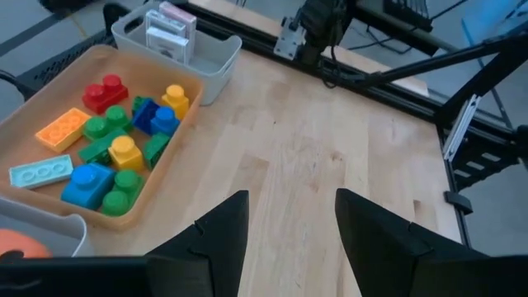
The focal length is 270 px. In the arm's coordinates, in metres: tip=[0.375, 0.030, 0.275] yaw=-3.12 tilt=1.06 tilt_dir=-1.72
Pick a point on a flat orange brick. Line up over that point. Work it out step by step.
Flat orange brick: pixel (63, 129)
Spot straight below the gripper: below the image
Gap right in the image ~ -0.237 m
Gap up in the image ~ 0.206 m
Image right, in the arm's axes = (cos(yaw), sin(yaw)) = (cos(-3.12), sin(-3.12)) = (-1.000, -0.022)
Image up, in the arm's axes = (-sin(yaw), cos(yaw)) = (0.022, -1.000)
Move = gap right * image right + gap up * image up = -0.237 * (-1.000, -0.022) + 0.206 * (0.022, -1.000) = (0.242, -0.201) m
New position = tip + move = (0.375, 0.030) + (0.242, -0.201) = (0.617, -0.171) m
Length of the move = sqrt(0.242**2 + (-0.201)**2) = 0.315 m
Already lined up (within 0.02 m)? 0.315 >= 0.02, so no
